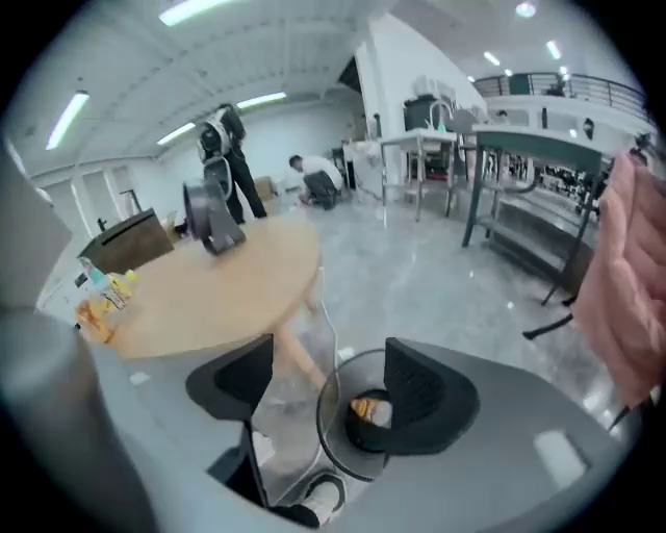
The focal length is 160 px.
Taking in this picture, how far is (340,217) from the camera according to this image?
5.835 feet

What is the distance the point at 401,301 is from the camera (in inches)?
27.11

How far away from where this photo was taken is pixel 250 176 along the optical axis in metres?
1.452

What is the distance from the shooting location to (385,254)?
102.1 cm

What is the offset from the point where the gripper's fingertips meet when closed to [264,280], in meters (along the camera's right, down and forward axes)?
(-0.087, -0.025, 0.108)

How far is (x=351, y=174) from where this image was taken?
7.034ft

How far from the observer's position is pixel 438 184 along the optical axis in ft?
4.630

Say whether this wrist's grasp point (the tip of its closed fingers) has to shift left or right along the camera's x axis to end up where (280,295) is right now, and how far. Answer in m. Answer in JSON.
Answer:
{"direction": "left", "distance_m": 0.055}

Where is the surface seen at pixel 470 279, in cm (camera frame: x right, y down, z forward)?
(76.6, 10.2, 68.4)

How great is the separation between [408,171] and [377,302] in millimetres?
2004

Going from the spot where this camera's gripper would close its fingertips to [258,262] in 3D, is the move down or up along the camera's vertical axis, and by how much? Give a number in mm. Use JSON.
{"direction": "up", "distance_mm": 49}

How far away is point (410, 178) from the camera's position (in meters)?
1.760

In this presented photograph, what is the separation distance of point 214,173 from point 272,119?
399.0 cm

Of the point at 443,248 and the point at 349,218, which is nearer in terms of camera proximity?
the point at 443,248

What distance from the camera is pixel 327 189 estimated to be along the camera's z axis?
6.753 feet

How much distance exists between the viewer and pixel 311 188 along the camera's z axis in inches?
81.41

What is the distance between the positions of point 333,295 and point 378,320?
266mm

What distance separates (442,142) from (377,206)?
103.7 cm

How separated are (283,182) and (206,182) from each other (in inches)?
192.27

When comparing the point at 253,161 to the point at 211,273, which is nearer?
the point at 211,273

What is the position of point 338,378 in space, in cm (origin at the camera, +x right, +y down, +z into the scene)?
(2.9, 41.0, 47.2)

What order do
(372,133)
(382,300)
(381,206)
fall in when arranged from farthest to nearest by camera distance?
(372,133), (381,206), (382,300)

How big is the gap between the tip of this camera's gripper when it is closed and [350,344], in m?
0.545

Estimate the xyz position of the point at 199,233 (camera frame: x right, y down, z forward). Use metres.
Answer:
(-0.298, -0.062, 0.294)

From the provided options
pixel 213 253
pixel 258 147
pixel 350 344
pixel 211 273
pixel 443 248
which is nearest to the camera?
pixel 211 273

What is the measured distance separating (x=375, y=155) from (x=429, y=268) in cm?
174.1

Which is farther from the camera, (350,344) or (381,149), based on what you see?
(381,149)
